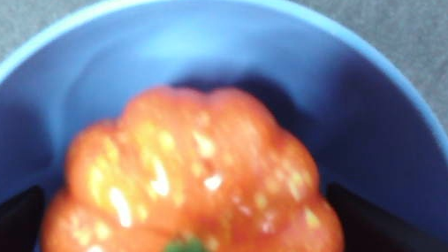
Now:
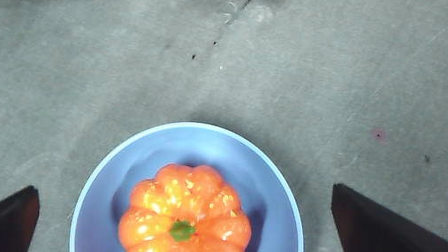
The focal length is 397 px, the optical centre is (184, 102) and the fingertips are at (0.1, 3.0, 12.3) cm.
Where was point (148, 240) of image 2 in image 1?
out of view
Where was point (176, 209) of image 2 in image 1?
[172, 210]
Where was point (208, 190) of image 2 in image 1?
[250, 162]
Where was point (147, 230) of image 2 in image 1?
out of view
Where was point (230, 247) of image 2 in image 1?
out of view
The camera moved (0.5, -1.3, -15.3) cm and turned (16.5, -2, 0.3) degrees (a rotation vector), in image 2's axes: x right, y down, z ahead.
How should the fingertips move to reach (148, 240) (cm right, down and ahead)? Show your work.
In image 1: out of view, so can't triangulate
Depth by eye ≈ 23.1 cm
Right of the camera = (x - centre x) * depth / focal length = (148 - 184) * 23.1 / 397 = -2.1 cm
Down from the camera = (y - centre y) * depth / focal length = (240 - 102) * 23.1 / 397 = 8.0 cm
Offset = (right, down, depth) - fingertips = (-2.1, 8.0, 23.1) - (0.1, 3.0, 12.3) = (-2.2, 5.0, 10.8) cm
Between the fingers? no
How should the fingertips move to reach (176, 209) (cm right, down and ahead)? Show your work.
In image 1: (172, 210)
Lens distortion: small
Corrected for the turn = (172, 210) rotated by (-16.5, 2, -0.3) degrees = (186, 347)
Parallax in y = 347 - 209 = 138 px
Pixels from centre = 347 - 102 = 245 px
Depth = (focal length * move down - pixels from centre * move ahead) / parallax = (397 * (-1.3) - 245 * (-15.3)) / 138 = (-516.1 - (-3748.5)) / 138 = 3232.4 / 138 = 23.4 cm
Right of the camera = (x - centre x) * depth / focal length = (176 - 184) * 23.4 / 397 = -0.5 cm
Down from the camera = (y - centre y) * depth / focal length = (209 - 102) * 23.4 / 397 = 6.3 cm
Offset = (right, down, depth) - fingertips = (-0.5, 6.3, 23.4) - (0.1, 3.0, 12.3) = (-0.6, 3.3, 11.1) cm
Between the fingers? no
